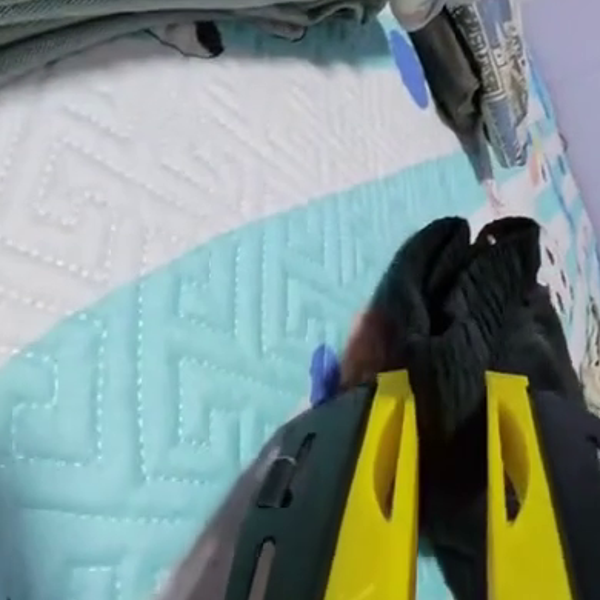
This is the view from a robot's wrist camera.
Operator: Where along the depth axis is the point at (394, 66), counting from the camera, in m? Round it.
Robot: 0.38 m.
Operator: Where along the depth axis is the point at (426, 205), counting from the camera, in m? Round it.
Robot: 0.35 m.
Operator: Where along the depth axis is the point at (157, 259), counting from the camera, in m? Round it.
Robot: 0.15 m.
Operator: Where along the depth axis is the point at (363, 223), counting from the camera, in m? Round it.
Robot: 0.26 m.
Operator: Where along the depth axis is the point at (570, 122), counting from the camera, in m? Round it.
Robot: 1.44 m.
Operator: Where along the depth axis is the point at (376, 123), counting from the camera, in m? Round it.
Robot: 0.32 m.
